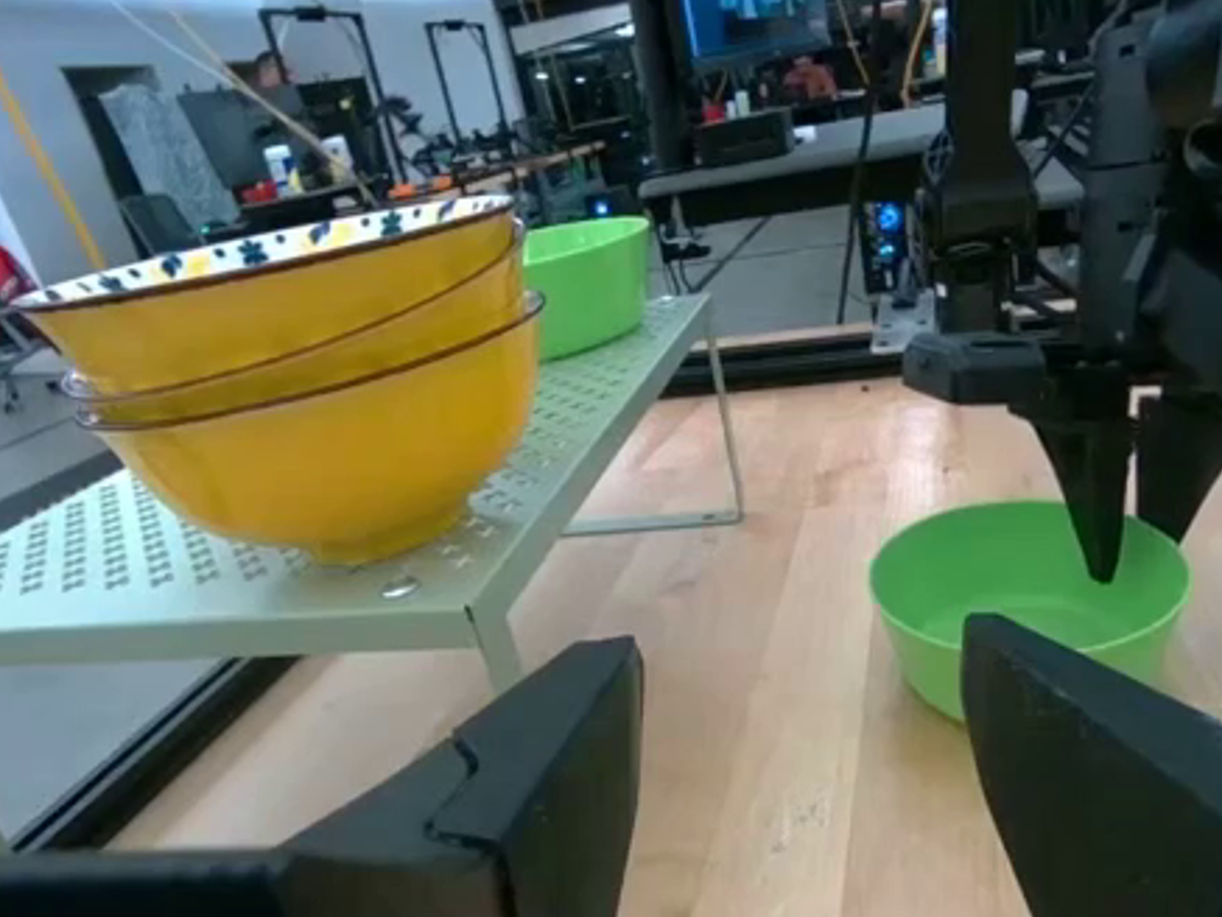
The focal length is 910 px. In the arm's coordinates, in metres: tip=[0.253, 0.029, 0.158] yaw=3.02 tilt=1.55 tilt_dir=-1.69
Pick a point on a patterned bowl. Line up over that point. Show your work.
Patterned bowl: at (163, 322)
Going straight down, the gripper lands: below the image
Gap right in the image ≈ -0.115 m
Gap up in the image ≈ 0.087 m
Image right, in the arm's axes = (cos(yaw), sin(yaw)) = (cos(3.02), sin(3.02)) = (-0.993, 0.121)
Image up, in the arm's axes = (-sin(yaw), cos(yaw)) = (-0.121, -0.993)
Move = gap right · image right + gap up · image up = -0.115 · (-0.993, 0.121) + 0.087 · (-0.121, -0.993) = (0.104, -0.100) m
Goal = tip + move = (0.253, 0.029) + (0.104, -0.100) = (0.357, -0.071) m
Length of the move = √(0.104² + (-0.100)²) = 0.144 m
Already lined up (within 0.02 m)? 0.144 ≥ 0.02, so no
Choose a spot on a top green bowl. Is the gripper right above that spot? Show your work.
Top green bowl: at (585, 255)
Going straight down, the gripper lands: below the image
Gap right in the image ≈ -0.065 m
Gap up in the image ≈ 0.326 m
Image right, in the arm's axes = (cos(yaw), sin(yaw)) = (cos(3.02), sin(3.02)) = (-0.993, 0.121)
Image up, in the arm's axes = (-sin(yaw), cos(yaw)) = (-0.121, -0.993)
Move = gap right · image right + gap up · image up = -0.065 · (-0.993, 0.121) + 0.326 · (-0.121, -0.993) = (0.025, -0.332) m
Goal = tip + move = (0.253, 0.029) + (0.025, -0.332) = (0.278, -0.303) m
Length of the move = √(0.025² + (-0.332)²) = 0.333 m
Lined up (within 0.02 m)? 0.333 ≥ 0.02, so no
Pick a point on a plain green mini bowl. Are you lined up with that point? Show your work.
Plain green mini bowl: at (985, 560)
Going straight down, the gripper lands: below the image
Gap right in the image ≈ 0.087 m
Gap up in the image ≈ 0.252 m
Image right, in the arm's axes = (cos(yaw), sin(yaw)) = (cos(3.02), sin(3.02)) = (-0.993, 0.121)
Image up, in the arm's axes = (-sin(yaw), cos(yaw)) = (-0.121, -0.993)
Move = gap right · image right + gap up · image up = 0.087 · (-0.993, 0.121) + 0.252 · (-0.121, -0.993) = (-0.117, -0.240) m
Goal = tip + move = (0.253, 0.029) + (-0.117, -0.240) = (0.136, -0.211) m
Length of the move = √((-0.117)² + (-0.240)²) = 0.267 m
Lined up (within 0.02 m)? 0.267 ≥ 0.02, so no
